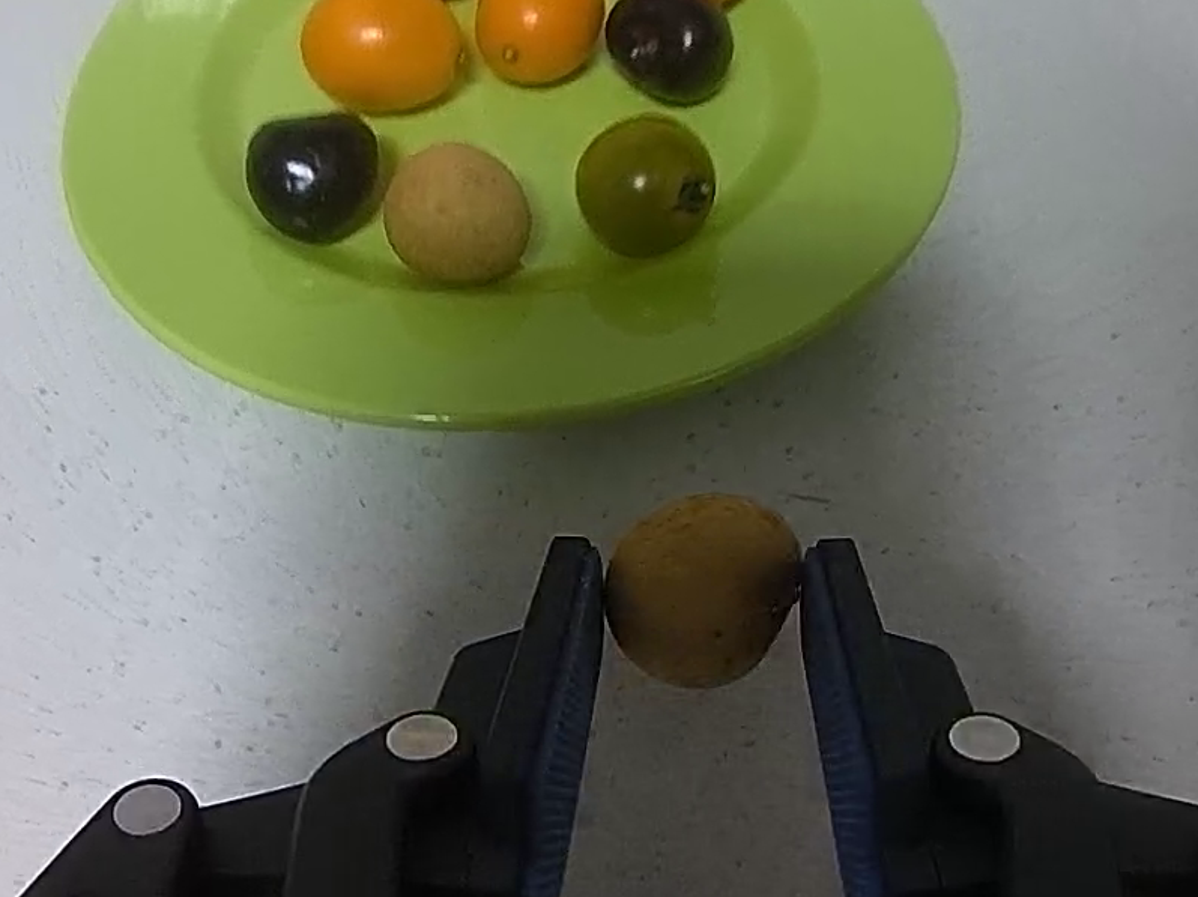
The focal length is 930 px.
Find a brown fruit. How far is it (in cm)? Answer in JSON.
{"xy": [707, 576], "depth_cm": 11.0}
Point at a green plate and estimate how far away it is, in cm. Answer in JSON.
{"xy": [831, 128], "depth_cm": 21.1}
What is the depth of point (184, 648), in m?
0.135
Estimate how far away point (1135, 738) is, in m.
0.146
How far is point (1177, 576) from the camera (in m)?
0.167
